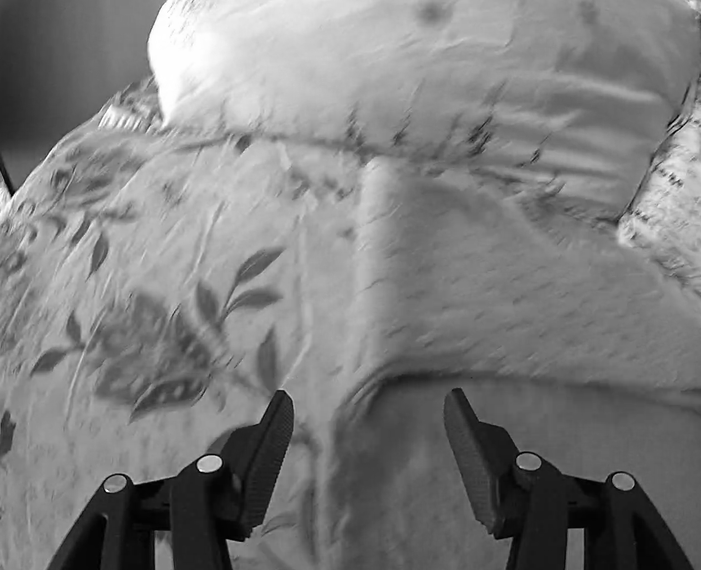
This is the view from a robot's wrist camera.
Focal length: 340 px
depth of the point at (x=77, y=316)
152 millimetres
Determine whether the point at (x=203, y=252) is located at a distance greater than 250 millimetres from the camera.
no
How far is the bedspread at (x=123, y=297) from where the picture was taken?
166 millimetres
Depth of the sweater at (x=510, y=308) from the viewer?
181 millimetres
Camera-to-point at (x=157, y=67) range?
245 millimetres
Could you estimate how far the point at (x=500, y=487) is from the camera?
63 millimetres
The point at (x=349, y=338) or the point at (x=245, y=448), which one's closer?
the point at (x=245, y=448)
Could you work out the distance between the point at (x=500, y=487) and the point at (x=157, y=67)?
395 millimetres
